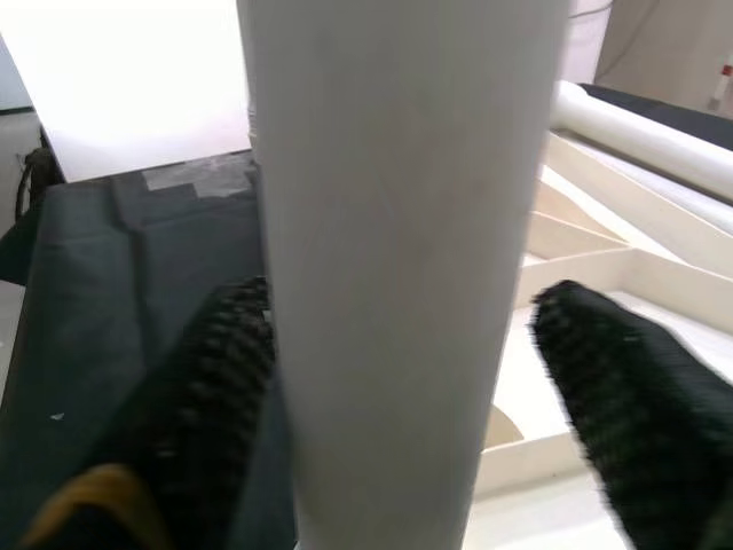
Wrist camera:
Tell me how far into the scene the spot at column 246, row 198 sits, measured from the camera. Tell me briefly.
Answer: That's 48.3 centimetres.
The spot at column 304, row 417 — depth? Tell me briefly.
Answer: Approximately 7.4 centimetres.
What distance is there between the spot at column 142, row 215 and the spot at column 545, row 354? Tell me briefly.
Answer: About 45.1 centimetres, straight-line.
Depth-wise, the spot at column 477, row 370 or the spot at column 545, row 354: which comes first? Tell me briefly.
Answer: I'd say the spot at column 477, row 370.
